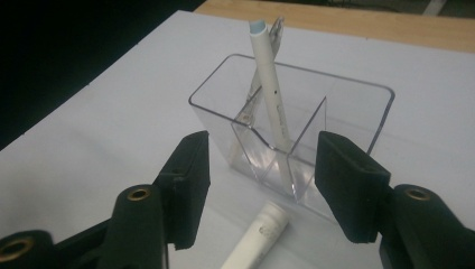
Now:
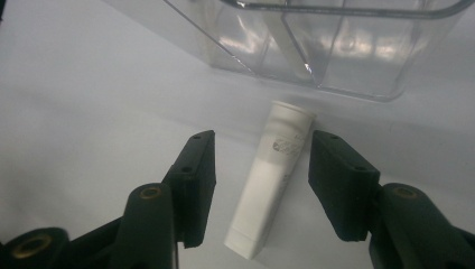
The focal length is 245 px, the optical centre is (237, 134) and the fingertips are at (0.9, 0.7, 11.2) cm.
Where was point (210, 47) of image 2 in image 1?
[236, 155]
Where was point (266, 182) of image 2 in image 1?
[247, 253]
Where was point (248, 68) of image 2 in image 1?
[255, 176]
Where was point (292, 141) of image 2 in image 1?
[272, 230]
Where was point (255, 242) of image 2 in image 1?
out of view
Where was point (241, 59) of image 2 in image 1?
[254, 168]
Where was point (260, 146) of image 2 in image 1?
[249, 228]
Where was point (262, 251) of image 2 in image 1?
out of view
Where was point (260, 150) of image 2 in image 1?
[249, 230]
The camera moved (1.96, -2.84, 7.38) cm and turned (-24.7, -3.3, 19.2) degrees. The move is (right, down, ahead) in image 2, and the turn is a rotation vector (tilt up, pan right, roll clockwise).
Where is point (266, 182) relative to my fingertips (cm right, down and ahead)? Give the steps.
Same point in image 1: (247, 253)
Lens distortion: small
Without the rotation = (247, 253) rotated by (24.7, 3.3, -19.2) degrees = (278, 130)
Shift in y = 130 − 182 = -52 px
Pixels from centre = 130 − 134 = -4 px
Depth = (focal length × move down − pixels from centre × move ahead) ÷ shift = (245 × (-2.84) − (-4) × 7.38) ÷ (-52) = (-695.8 − (-29.52)) ÷ (-52) = -666.28 ÷ (-52) = 12.8 cm
Right of the camera = (x − centre x) × depth ÷ focal length = (266 − 237) × 12.8 ÷ 245 = 1.5 cm
Down from the camera = (y − centre y) × depth ÷ focal length = (182 − 134) × 12.8 ÷ 245 = 2.5 cm
Offset = (right, down, depth) − fingertips = (1.5, 2.5, 12.8) − (0.9, 0.7, 11.2) = (0.6, 1.8, 1.6) cm
If I closed now, would that point be between the fingertips? no
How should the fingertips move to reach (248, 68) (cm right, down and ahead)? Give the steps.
Same point in image 1: (255, 176)
Lens distortion: small
Without the rotation = (255, 176) rotated by (24.7, 3.3, -19.2) degrees = (265, 59)
Shift in x = 265 − 248 = 17 px
Pixels from centre = 265 − 237 = 28 px
Depth = (focal length × move right − pixels from centre × move ahead) ÷ shift = (245 × 1.96 − 28 × 7.38) ÷ 17 = (480.2 − 206.64) ÷ 17 = 273.56 ÷ 17 = 16.1 cm
Right of the camera = (x − centre x) × depth ÷ focal length = (248 − 237) × 16.1 ÷ 245 = 0.7 cm
Down from the camera = (y − centre y) × depth ÷ focal length = (68 − 134) × 16.1 ÷ 245 = -4.3 cm
Offset = (right, down, depth) − fingertips = (0.7, -4.3, 16.1) − (0.9, 0.7, 11.2) = (-0.2, -5.0, 4.9) cm
If I closed now, would that point be between the fingertips? no
